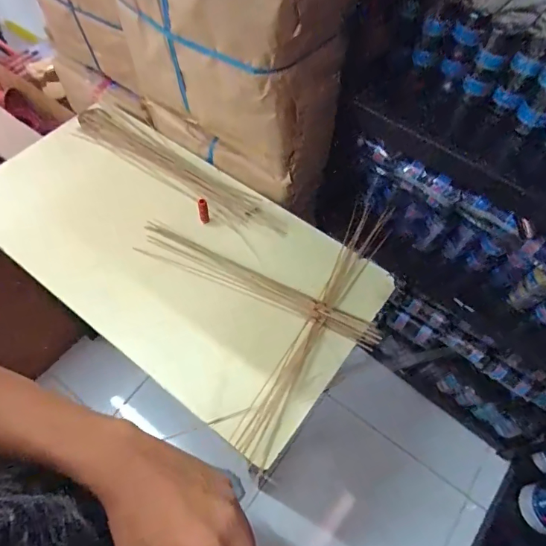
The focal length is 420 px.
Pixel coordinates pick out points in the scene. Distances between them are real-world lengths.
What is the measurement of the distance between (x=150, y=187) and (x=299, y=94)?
0.411m

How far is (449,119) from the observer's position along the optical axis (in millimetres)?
740

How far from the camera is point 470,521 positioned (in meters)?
1.191

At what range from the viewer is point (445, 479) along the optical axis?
1277mm

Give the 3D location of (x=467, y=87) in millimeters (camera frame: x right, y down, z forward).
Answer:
(329, -314, 704)

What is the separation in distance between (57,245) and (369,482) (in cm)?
117.3

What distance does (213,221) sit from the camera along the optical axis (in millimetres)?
812

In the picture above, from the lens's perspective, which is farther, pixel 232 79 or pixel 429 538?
pixel 429 538

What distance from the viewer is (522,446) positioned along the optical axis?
1186mm

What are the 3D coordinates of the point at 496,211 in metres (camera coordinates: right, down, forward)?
(0.413, -0.113, 0.769)

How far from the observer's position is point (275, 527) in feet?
3.926

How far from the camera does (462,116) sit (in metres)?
0.727

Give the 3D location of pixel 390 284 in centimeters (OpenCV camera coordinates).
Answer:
(21.2, 2.0, 75.1)

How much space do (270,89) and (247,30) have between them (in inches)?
3.70

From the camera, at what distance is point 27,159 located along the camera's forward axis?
89.4 centimetres

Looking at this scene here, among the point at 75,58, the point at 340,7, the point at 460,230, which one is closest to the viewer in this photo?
the point at 340,7

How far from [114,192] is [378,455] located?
1147 mm

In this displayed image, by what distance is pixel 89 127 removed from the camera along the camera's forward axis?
3.107 feet

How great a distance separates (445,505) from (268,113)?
123.3cm

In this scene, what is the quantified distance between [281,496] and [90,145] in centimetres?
118.7

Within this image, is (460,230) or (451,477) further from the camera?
(451,477)

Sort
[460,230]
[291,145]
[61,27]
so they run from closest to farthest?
[291,145]
[460,230]
[61,27]
